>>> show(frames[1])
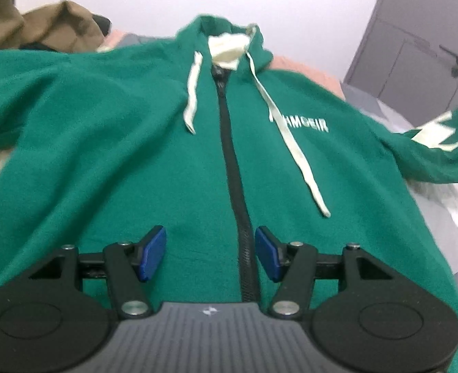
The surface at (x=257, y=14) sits 1.185m from the camera.
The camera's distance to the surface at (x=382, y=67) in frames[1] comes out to 1.222m.
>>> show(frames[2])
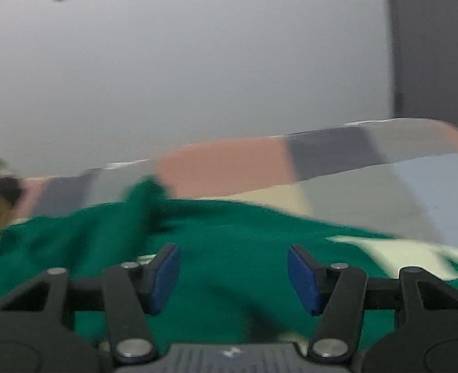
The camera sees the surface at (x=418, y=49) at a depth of 1.121m.
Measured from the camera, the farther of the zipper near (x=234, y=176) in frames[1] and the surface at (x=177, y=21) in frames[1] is the surface at (x=177, y=21) in frames[1].
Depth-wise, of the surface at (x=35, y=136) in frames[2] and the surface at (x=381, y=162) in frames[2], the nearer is the surface at (x=381, y=162) in frames[2].
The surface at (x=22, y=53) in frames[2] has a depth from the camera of 1.284m.
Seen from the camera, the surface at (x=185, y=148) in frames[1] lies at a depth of 0.253m.
